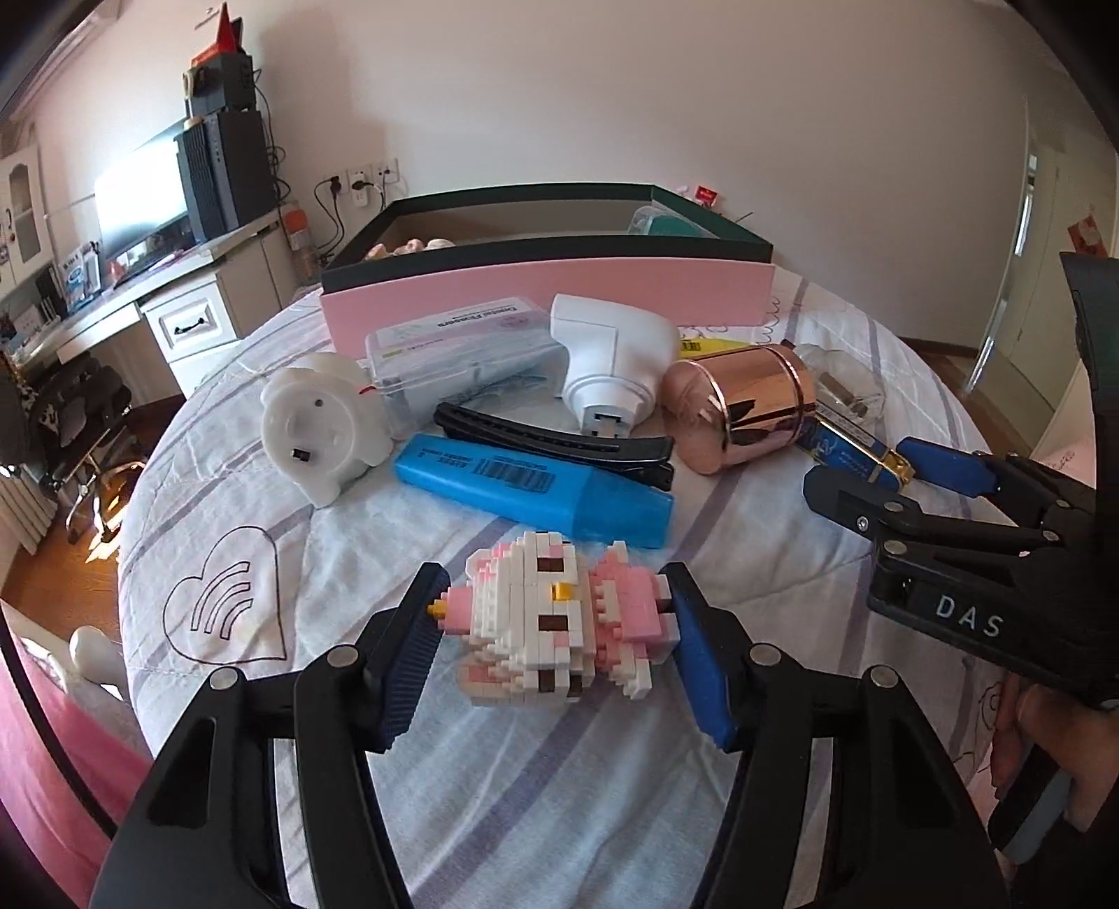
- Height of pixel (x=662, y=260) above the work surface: 0.041 meters
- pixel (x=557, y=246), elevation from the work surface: 0.049 meters
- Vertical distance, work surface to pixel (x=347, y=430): 0.024 meters
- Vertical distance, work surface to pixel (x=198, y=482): 0.000 meters
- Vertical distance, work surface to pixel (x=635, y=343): 0.033 meters
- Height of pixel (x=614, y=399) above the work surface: 0.020 meters
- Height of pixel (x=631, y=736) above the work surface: 0.000 meters
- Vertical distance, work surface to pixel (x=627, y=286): 0.024 meters
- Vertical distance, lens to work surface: 0.113 meters
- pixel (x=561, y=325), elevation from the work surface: 0.038 meters
